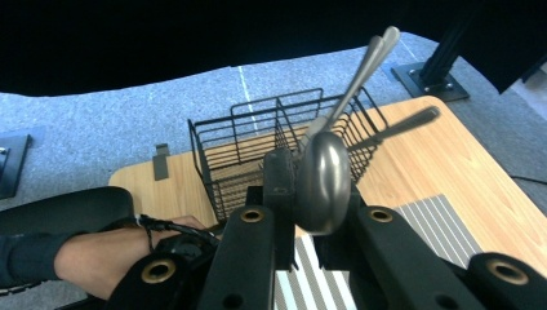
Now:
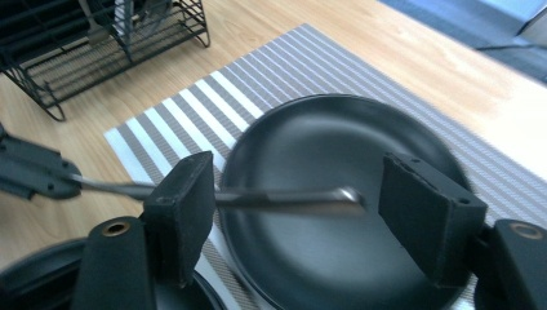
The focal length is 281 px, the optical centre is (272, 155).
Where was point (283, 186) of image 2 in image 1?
out of view
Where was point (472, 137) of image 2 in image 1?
out of view
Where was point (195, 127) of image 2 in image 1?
[323, 275]
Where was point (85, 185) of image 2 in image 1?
moved
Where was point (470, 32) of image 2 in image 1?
out of view
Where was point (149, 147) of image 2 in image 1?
[283, 280]
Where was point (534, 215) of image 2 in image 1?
out of view
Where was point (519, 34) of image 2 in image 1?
out of view
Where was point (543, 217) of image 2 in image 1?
out of view
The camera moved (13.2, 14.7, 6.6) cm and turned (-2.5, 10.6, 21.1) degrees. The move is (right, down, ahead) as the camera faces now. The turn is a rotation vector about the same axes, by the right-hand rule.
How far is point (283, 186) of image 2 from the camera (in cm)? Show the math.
Match in image 1: out of view, so can't triangulate
Depth by eye ≈ 25.9 cm
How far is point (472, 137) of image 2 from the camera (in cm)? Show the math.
Match in image 1: out of view, so can't triangulate
Depth by eye ≈ 29.5 cm
